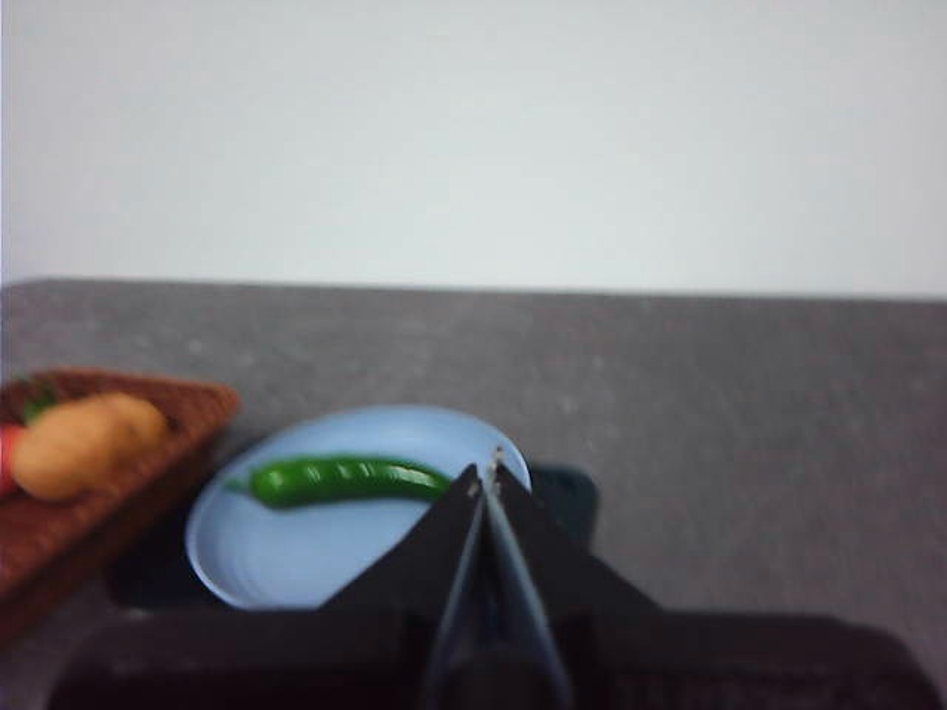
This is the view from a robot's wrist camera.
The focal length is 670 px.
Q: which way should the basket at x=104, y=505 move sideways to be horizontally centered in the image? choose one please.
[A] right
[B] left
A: [A]
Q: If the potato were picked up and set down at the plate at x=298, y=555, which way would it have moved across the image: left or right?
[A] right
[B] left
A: [A]
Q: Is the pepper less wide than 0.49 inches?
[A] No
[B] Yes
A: [A]
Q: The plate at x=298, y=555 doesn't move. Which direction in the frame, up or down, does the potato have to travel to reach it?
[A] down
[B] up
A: [A]
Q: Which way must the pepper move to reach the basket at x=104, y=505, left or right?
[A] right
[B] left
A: [B]
